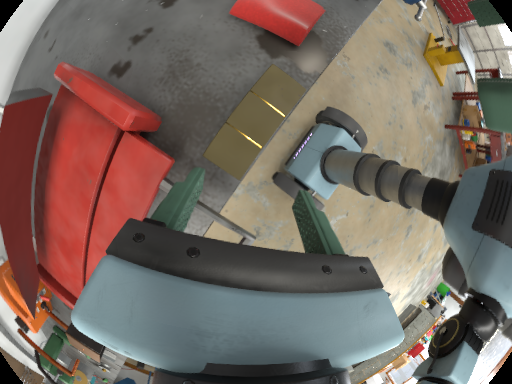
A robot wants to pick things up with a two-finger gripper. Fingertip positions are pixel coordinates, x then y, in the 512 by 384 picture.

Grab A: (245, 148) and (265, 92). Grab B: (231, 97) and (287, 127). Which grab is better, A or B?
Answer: B

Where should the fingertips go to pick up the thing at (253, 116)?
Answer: [[230, 101], [279, 137]]

